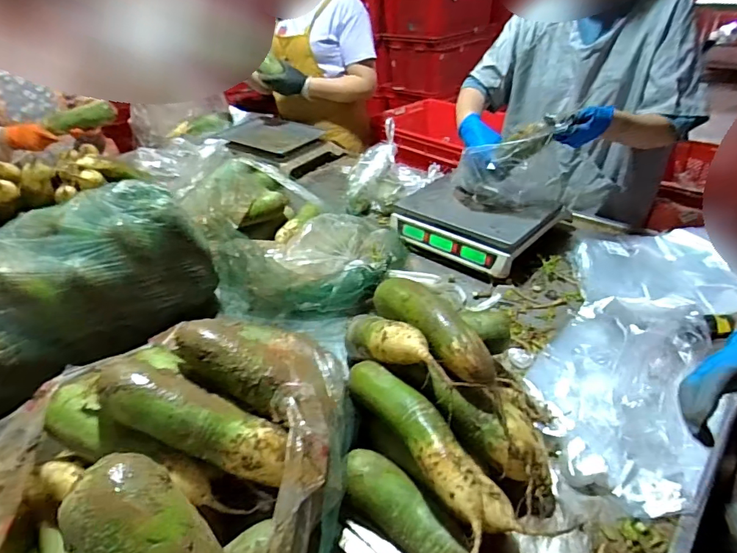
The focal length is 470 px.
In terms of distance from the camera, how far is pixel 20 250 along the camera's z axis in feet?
2.367

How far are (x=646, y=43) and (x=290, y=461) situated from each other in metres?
1.186

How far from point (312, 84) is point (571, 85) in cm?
91.7

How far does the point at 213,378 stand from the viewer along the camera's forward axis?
24.22 inches

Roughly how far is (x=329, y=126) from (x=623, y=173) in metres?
1.026

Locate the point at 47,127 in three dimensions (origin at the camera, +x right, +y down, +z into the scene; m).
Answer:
(-1.096, -0.510, 1.595)

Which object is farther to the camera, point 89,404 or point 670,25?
point 670,25

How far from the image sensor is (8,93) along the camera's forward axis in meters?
1.666

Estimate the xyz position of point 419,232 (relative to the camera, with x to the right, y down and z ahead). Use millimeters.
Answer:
(124, -108, 1140)

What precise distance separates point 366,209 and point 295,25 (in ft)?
2.798

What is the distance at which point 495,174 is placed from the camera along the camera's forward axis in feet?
3.475

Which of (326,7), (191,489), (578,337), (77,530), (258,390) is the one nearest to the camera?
(77,530)

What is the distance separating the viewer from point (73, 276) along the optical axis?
2.367ft

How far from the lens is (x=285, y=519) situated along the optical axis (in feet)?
1.634

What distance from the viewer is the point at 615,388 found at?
640 mm

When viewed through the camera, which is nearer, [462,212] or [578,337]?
[578,337]

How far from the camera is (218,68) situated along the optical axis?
6.638ft

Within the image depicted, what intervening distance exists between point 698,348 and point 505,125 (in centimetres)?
79.6

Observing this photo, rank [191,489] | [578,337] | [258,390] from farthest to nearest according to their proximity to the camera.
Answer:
[578,337] → [258,390] → [191,489]

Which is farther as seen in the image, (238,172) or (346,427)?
(238,172)

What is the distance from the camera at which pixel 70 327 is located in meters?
0.753

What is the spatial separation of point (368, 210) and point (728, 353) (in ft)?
3.188

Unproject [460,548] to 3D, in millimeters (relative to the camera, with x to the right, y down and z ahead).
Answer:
(99, 294, 505)
